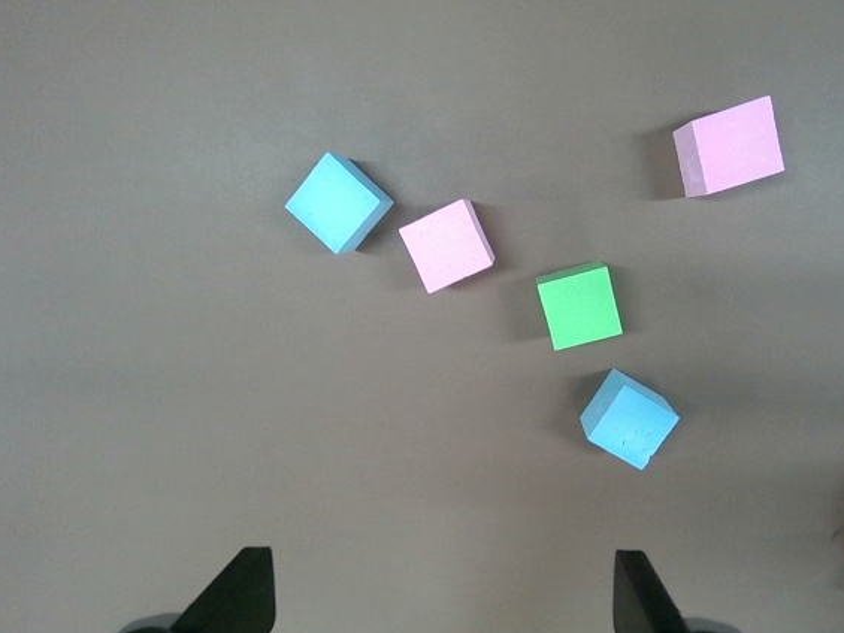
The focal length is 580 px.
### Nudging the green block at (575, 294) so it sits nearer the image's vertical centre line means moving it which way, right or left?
left

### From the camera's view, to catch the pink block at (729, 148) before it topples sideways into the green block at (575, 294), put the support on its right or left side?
left

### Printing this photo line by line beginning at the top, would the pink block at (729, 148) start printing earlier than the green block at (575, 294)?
yes

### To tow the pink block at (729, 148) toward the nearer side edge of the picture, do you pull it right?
yes

